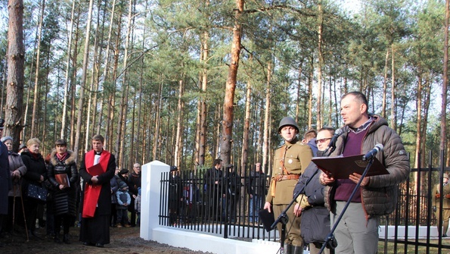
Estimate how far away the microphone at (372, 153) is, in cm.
271.7
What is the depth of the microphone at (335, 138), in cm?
354.9
